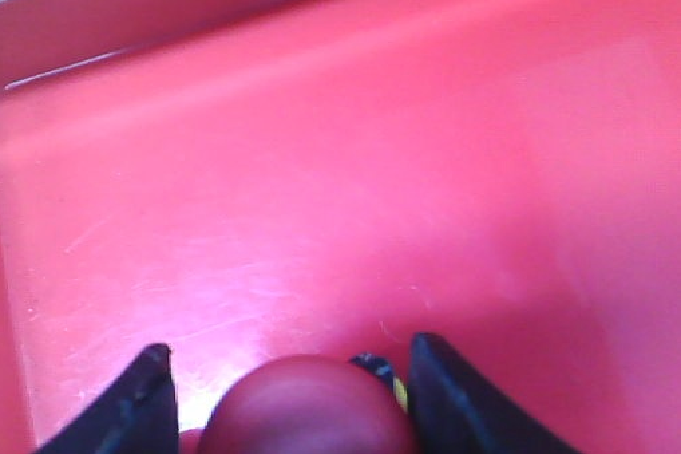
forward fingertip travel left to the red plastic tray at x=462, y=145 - 9 cm
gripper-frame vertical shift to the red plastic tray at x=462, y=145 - 2 cm up
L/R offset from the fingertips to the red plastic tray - 5 cm to the right
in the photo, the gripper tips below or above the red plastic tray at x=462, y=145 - below
